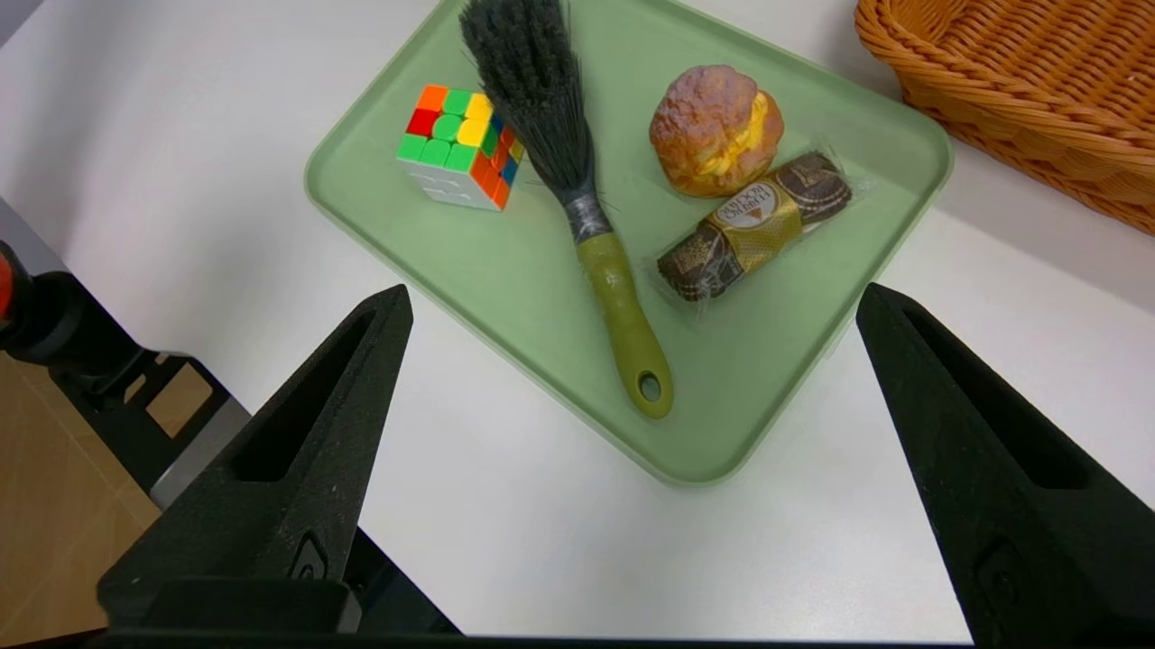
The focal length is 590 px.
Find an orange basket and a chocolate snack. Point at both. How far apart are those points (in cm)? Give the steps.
Orange basket: at (1000, 95), depth ≈ 26.6 cm
Chocolate snack: at (799, 195), depth ≈ 32.7 cm
Difference across the image ≈ 7.7 cm
Depth difference = 32.7 - 26.6 = 6.1 cm
Distance = √(difference across the image² + depth difference²) = √(7.7² + 6.1²) = 9.8 cm
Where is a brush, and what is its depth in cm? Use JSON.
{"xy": [515, 32], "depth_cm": 35.3}
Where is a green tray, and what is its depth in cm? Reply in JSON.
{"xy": [491, 262], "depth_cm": 39.6}
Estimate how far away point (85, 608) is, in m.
1.215
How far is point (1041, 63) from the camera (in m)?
0.339
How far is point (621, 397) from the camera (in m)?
0.351
